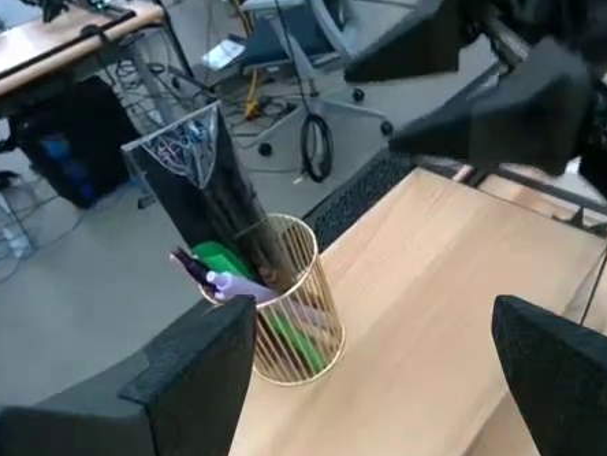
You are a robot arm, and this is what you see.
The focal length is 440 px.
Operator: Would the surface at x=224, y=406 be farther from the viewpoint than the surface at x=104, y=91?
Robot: no
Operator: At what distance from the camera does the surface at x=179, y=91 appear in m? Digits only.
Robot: 2.93
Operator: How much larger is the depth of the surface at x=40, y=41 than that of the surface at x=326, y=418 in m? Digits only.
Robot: 1.71
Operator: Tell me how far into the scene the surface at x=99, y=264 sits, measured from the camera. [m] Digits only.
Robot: 2.04
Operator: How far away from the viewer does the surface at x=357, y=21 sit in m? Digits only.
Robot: 1.87
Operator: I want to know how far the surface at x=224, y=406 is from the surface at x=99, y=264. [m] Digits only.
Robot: 2.16
